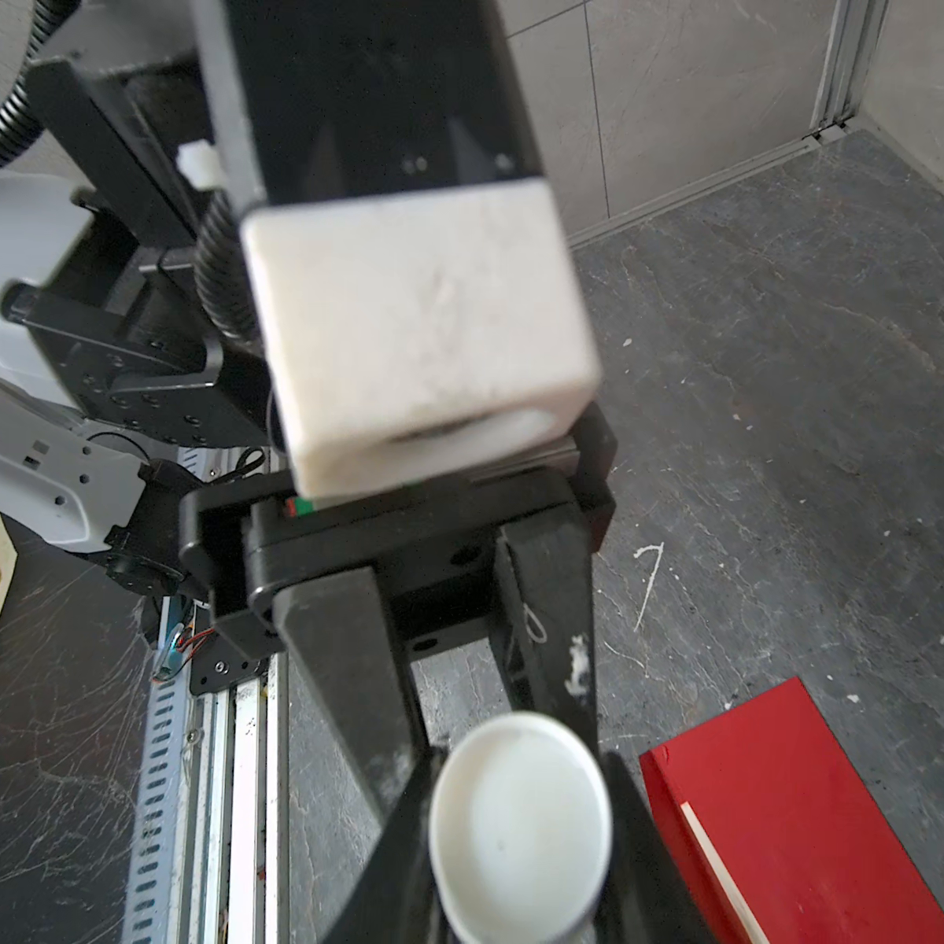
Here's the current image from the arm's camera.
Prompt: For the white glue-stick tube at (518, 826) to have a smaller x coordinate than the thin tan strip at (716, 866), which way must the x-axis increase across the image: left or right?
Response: Right

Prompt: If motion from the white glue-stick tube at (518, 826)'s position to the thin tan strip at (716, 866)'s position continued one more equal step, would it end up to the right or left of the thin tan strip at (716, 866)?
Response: Right

